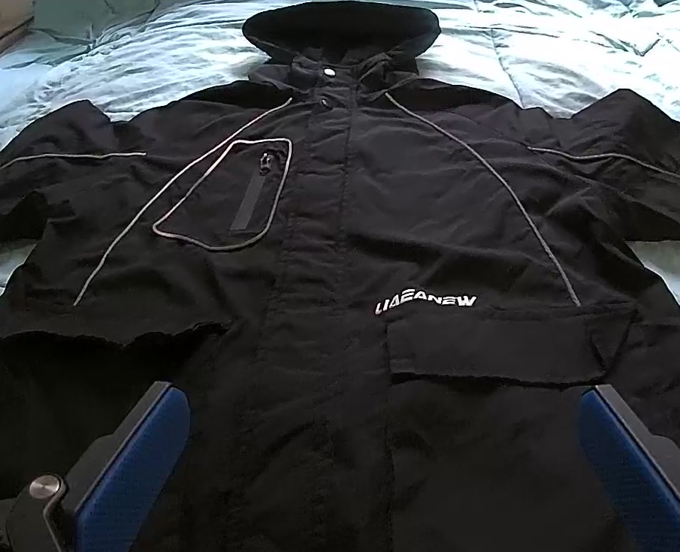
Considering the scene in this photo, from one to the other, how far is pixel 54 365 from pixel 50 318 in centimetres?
4.4

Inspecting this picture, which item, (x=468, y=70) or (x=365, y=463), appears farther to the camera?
(x=468, y=70)

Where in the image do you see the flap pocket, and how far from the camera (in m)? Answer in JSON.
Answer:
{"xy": [494, 346], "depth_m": 0.281}

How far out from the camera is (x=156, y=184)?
1.429 ft

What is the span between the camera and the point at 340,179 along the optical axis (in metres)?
0.42

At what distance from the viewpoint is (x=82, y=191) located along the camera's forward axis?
0.42m

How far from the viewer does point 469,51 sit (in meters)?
0.65

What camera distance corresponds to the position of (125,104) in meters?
0.59

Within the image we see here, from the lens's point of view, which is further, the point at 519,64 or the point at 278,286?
the point at 519,64

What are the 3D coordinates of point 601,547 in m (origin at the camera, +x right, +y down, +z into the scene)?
(0.134, 0.149, 0.183)

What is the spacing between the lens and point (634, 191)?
0.37 meters

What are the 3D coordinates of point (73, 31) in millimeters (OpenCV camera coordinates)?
(-718, -617, 922)

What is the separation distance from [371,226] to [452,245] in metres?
0.07

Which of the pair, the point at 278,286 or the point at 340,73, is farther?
the point at 340,73

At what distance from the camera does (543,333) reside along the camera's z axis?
28.5 cm

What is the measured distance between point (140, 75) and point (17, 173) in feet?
1.01

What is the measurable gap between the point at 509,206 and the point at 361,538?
29.4 cm

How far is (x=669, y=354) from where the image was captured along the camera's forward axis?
0.821 ft
